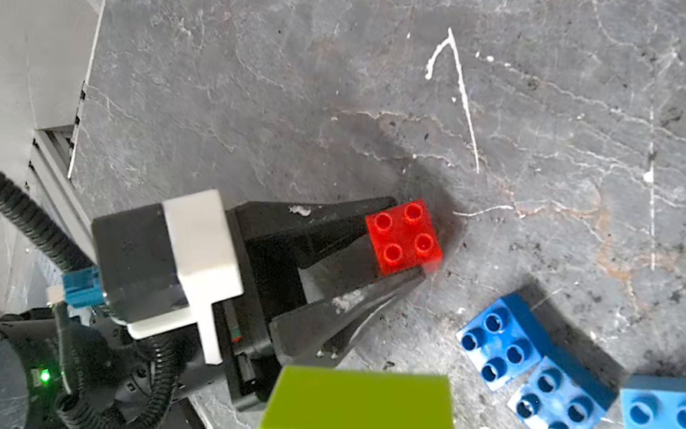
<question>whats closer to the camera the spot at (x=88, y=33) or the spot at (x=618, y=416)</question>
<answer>The spot at (x=618, y=416)</answer>
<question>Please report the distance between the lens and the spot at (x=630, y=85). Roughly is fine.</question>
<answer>Roughly 21 centimetres</answer>
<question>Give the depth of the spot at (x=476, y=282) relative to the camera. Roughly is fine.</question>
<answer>Roughly 26 centimetres</answer>
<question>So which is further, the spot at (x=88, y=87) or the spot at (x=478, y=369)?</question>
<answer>The spot at (x=88, y=87)</answer>
